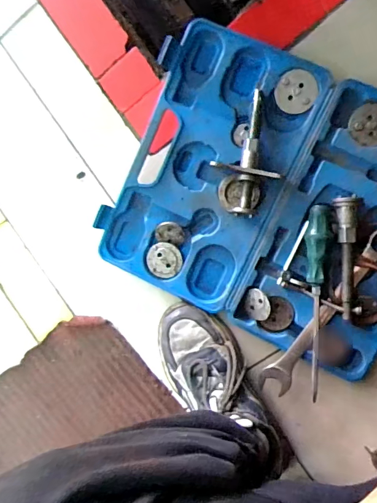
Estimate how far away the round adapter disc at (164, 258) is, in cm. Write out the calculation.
Edge pixels: (164, 242), (164, 279)
Real size across the line of sight ≈ 5.3 cm
Size in the image = 279 − 242 = 37 px
Focal length ≈ 390 px
Depth = focal length × real size ÷ size in the image = 390 × 5.3 ÷ 37 = 55.9 cm
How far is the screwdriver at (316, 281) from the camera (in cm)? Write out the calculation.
Edge pixels: (314, 204), (314, 403)
Real size across the line of sight ≈ 25.4 cm
Size in the image = 403 − 204 = 199 px
Depth = focal length × real size ÷ size in the image = 390 × 25.4 ÷ 199 = 49.8 cm
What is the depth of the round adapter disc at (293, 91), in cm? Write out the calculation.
Edge pixels: (296, 68), (296, 115)
Real size across the line of sight ≈ 5.9 cm
Size in the image = 115 − 68 = 47 px
Depth = focal length × real size ÷ size in the image = 390 × 5.9 ÷ 47 = 49.0 cm
